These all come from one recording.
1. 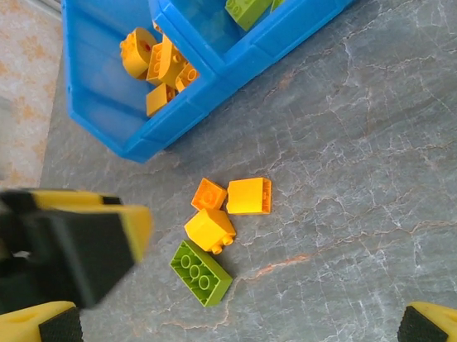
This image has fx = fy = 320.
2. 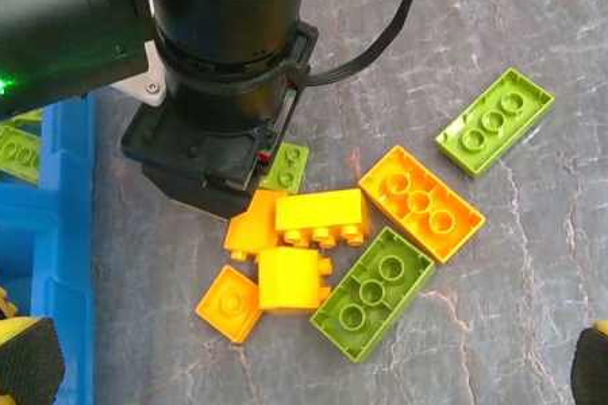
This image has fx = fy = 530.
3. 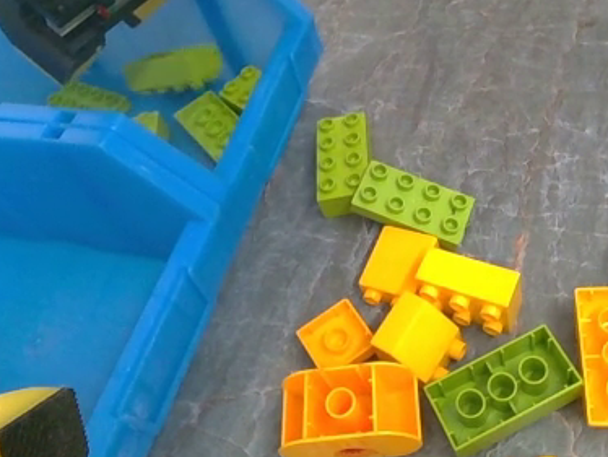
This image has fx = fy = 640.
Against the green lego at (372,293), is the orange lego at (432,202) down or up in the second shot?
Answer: up
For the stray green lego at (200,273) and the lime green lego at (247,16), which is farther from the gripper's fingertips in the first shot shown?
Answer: the lime green lego
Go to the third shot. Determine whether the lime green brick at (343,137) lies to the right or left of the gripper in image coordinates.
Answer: left
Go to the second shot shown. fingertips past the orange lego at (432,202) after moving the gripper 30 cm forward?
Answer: yes
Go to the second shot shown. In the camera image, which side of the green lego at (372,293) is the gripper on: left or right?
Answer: left
